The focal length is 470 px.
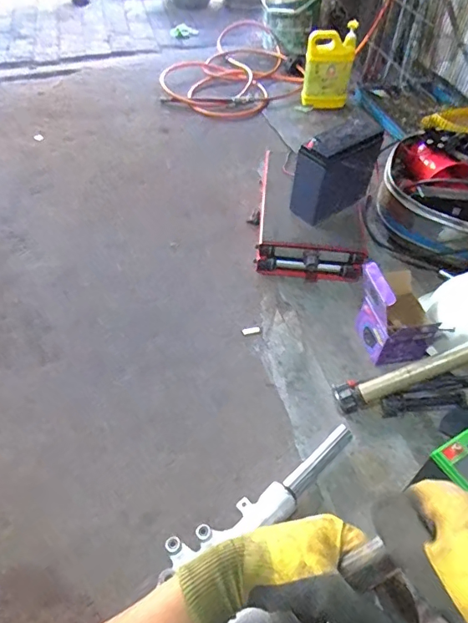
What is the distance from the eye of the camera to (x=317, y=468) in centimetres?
73.1

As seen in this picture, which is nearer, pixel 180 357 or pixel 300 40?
pixel 180 357

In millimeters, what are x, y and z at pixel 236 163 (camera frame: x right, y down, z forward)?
(6, -419, 1317)

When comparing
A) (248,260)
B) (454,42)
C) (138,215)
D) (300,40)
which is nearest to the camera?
(248,260)

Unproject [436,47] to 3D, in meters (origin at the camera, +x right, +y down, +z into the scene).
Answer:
(0.706, -0.921, 1.623)

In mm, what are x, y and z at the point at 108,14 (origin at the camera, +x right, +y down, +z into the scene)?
(-572, -1352, 2120)

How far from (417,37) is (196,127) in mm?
856

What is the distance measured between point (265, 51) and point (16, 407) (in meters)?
1.728

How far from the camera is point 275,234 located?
0.991 meters

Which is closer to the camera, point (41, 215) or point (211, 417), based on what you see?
point (211, 417)

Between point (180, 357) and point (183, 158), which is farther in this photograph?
point (183, 158)

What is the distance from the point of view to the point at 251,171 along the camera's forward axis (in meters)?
1.310

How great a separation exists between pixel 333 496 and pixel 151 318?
48.6cm

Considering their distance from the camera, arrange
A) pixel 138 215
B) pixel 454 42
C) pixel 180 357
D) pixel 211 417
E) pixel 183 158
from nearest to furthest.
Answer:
pixel 211 417 < pixel 180 357 < pixel 138 215 < pixel 183 158 < pixel 454 42

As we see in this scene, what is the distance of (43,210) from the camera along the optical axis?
118.6 centimetres

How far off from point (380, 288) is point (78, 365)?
1.840 ft

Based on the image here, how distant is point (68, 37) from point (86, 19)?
17.2 cm

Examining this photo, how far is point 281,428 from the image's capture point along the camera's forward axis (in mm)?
808

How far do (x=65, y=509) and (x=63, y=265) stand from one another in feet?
1.821

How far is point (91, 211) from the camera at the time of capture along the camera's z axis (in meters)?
1.197

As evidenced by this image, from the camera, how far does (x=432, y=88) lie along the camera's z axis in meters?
1.616

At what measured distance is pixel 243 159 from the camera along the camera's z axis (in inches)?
52.50

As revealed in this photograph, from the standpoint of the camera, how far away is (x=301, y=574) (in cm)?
36.3
